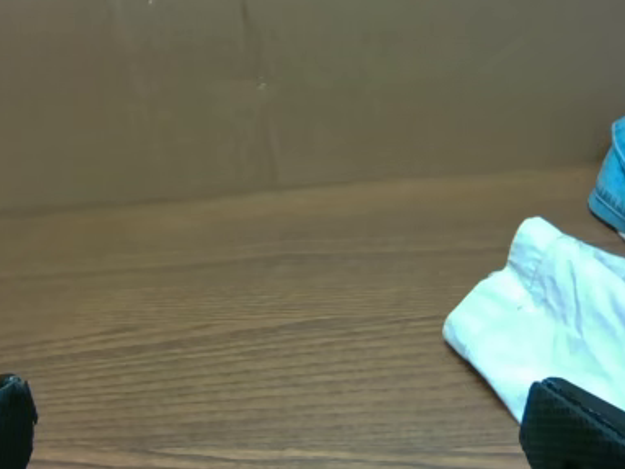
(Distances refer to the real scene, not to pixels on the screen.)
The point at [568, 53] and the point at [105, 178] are 54.3 centimetres apart.
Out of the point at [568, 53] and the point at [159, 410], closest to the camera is the point at [159, 410].
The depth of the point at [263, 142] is 61.3 centimetres.
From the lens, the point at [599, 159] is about 59.6 centimetres away.
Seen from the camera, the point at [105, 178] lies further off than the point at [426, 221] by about 12.0 centimetres.
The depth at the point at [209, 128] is 60.7 centimetres.
